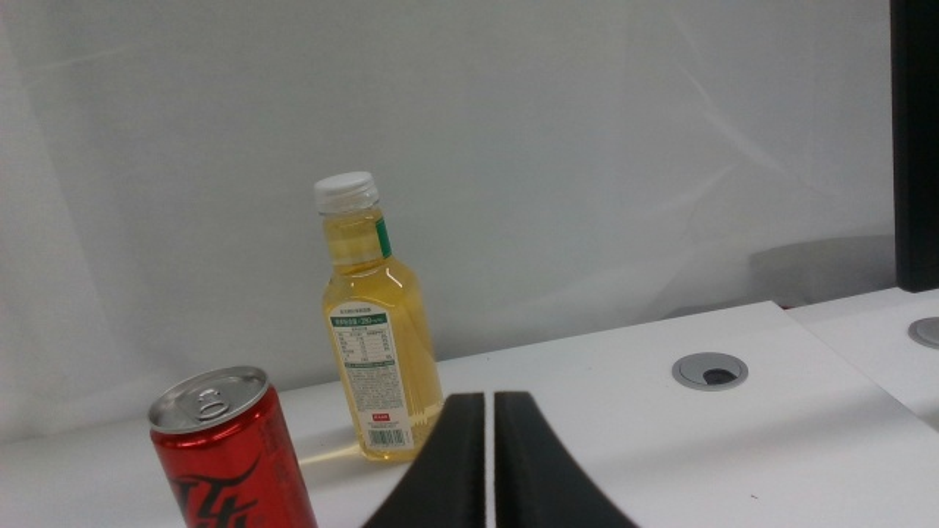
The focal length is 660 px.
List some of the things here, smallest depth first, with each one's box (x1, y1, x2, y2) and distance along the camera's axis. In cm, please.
- red soda can: [148, 367, 317, 528], 30.7 cm
- black monitor: [891, 0, 939, 292], 38.1 cm
- yellow juice bottle: [314, 172, 443, 461], 43.3 cm

